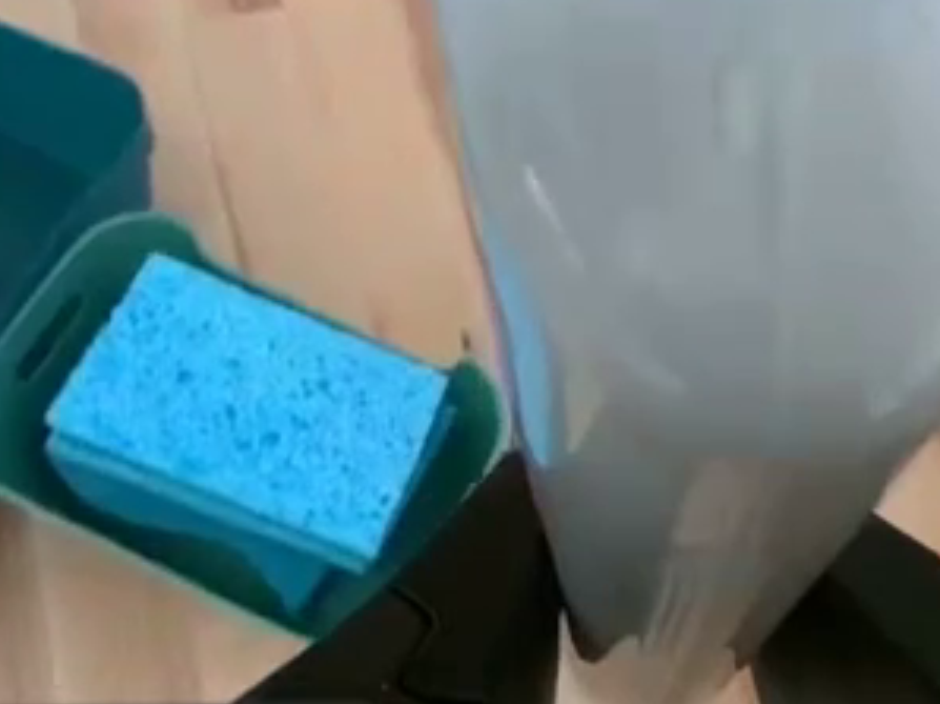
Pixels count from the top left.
**Question:** Would lifting the blue sponge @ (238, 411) straight up in the picture leave it on the right side of the image?
**Answer:** no

**Question:** To move the blue sponge closer to the middle of the picture, which way would it have to go, right or left?
**Answer:** right

